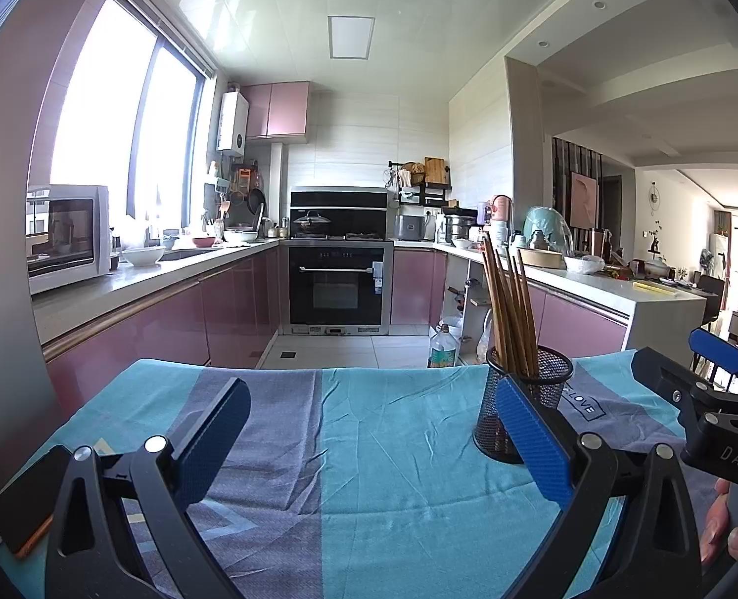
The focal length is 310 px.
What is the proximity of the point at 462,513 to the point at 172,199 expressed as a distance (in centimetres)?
230.5

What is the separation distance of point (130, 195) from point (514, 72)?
2.613 m

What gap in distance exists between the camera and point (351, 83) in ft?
7.715

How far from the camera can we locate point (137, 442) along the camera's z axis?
236 mm

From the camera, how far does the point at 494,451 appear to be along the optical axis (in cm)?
27.7

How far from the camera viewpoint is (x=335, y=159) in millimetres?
2757

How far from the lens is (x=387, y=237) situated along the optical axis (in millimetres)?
2786

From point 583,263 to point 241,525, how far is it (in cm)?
138.3

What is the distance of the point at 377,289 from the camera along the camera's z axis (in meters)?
2.573

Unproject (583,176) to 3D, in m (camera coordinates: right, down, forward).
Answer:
(2.853, -1.626, 3.056)

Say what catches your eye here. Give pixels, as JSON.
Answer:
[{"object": "chopsticks", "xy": [511, 310]}, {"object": "phone", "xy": [28, 497]}, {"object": "cup", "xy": [496, 414]}]

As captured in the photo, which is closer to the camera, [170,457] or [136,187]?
[170,457]

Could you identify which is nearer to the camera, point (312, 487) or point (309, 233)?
point (312, 487)

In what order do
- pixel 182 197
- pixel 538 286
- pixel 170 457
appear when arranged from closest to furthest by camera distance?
pixel 170 457 < pixel 538 286 < pixel 182 197

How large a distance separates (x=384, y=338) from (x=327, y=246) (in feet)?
2.917

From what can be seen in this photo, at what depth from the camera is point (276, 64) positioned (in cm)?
189.3

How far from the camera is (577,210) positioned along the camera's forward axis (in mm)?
3161

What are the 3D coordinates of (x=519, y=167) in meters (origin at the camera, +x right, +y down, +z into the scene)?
(1.028, -0.902, 1.758)
